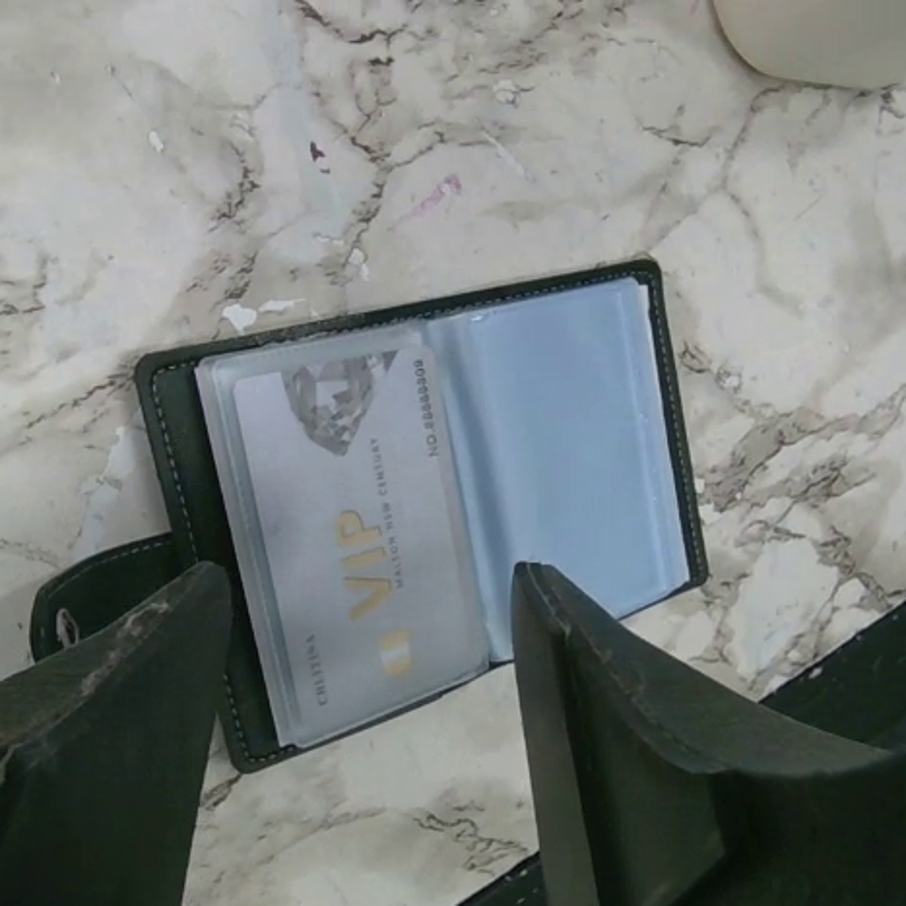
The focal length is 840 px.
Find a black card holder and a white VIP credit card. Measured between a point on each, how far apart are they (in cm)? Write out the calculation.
Black card holder: pixel (78, 592), depth ≈ 17.5 cm
White VIP credit card: pixel (363, 610), depth ≈ 20.9 cm
Gap across the image ≈ 5.8 cm
Depth gap = 20.9 − 17.5 = 3.4 cm
Straight-line distance = √(gap across the image² + depth gap²) = √(5.8² + 3.4²) = 6.7 cm
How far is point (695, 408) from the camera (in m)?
0.272
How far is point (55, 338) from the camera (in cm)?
18.5
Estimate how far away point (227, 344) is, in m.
0.195
